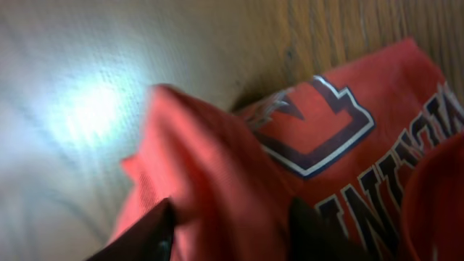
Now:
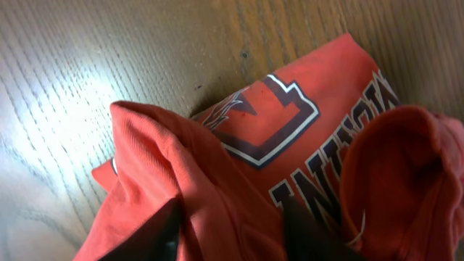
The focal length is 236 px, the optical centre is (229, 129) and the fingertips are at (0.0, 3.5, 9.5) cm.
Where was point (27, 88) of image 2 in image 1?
[66, 71]
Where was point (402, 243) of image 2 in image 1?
out of view
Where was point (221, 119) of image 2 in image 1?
[264, 120]
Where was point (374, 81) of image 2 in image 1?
[438, 94]
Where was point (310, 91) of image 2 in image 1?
[365, 99]
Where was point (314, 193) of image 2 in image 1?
[366, 213]
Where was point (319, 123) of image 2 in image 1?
[374, 136]
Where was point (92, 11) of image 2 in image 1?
out of view
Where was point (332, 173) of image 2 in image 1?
[387, 193]
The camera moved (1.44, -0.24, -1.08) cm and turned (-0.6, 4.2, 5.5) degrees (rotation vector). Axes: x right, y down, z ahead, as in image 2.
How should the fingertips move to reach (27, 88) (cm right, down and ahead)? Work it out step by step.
In image 1: (66, 71)
Lens distortion: small
With the camera's turn undone = (66, 71) rotated by (0.6, -4.2, -5.5) degrees = (33, 83)
Shift in x = 33 - 27 = 6 px, too small to triangulate
Estimated depth ≈ 17.8 cm
Right of the camera ≈ -15.5 cm
Down from the camera ≈ -3.1 cm
Offset = (right, down, depth) - fingertips = (-15.5, -3.1, 17.8) - (0.0, 3.5, 9.5) = (-15.5, -6.6, 8.3) cm
Would closing now pinch that exact spot? no
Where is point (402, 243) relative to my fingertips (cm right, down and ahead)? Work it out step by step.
In image 1: out of view, so can't triangulate
Estimated depth ≈ 11.0 cm
Right of the camera ≈ 8.2 cm
Down from the camera ≈ 5.4 cm
Offset = (right, down, depth) - fingertips = (8.2, 5.4, 11.0) - (0.0, 3.5, 9.5) = (8.2, 1.9, 1.5) cm
Would closing now pinch that exact spot? no
